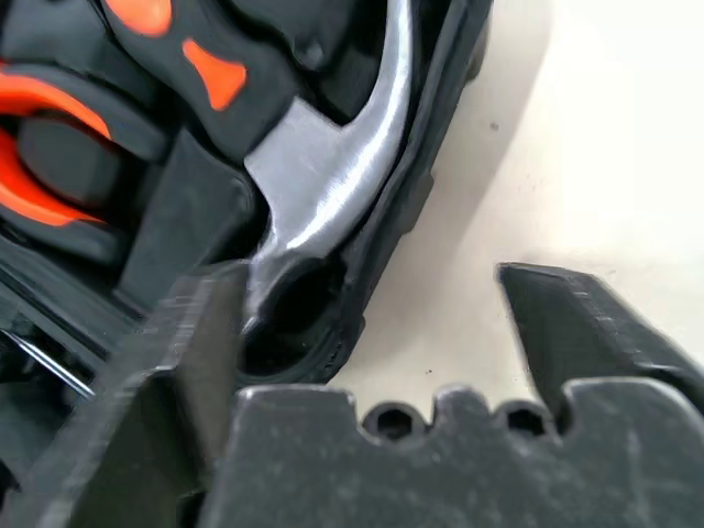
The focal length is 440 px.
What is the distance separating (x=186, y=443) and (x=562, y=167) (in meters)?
0.109

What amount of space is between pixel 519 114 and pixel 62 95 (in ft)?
0.442

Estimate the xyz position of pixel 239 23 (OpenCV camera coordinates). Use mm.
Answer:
(-29, -64, 116)

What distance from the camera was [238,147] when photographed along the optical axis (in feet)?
0.391

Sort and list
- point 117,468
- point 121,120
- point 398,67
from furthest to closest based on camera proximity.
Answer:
1. point 121,120
2. point 398,67
3. point 117,468

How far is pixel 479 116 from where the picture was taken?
122mm

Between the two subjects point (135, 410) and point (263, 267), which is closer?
point (135, 410)

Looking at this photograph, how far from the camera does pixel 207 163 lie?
12.4cm

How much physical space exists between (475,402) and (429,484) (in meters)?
0.015

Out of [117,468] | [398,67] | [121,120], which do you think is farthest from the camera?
[121,120]

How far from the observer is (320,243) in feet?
0.358

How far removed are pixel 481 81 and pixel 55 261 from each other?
0.476 ft

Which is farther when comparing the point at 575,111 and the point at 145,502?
the point at 575,111

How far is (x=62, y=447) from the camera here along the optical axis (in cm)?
5.5

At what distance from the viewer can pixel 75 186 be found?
0.454 feet

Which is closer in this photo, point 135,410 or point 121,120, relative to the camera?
point 135,410

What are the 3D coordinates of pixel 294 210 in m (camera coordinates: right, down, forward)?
(-0.014, -0.013, 0.113)

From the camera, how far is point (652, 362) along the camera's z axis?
0.061 metres

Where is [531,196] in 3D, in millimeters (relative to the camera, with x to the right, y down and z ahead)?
(50, -17, 117)

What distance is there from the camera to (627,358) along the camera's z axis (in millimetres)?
62

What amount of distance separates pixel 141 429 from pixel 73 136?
11.4cm

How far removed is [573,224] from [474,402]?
0.077 meters

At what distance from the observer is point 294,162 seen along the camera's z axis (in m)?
0.114
